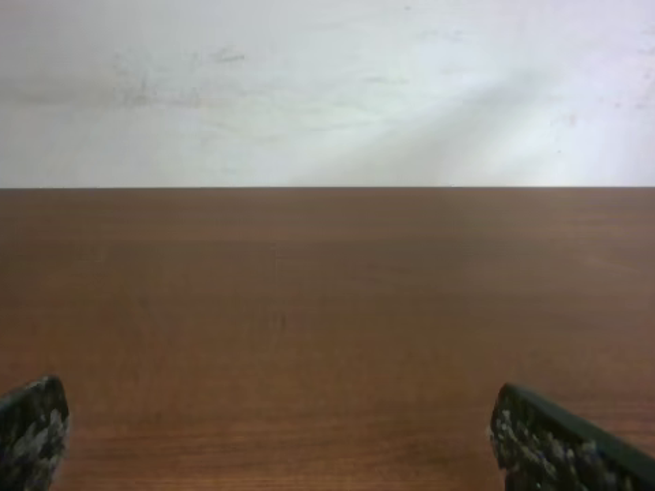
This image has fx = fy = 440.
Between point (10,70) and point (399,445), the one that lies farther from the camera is point (10,70).
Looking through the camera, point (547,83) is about 59.5 centimeters away.
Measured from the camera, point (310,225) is 52.8 centimeters away.
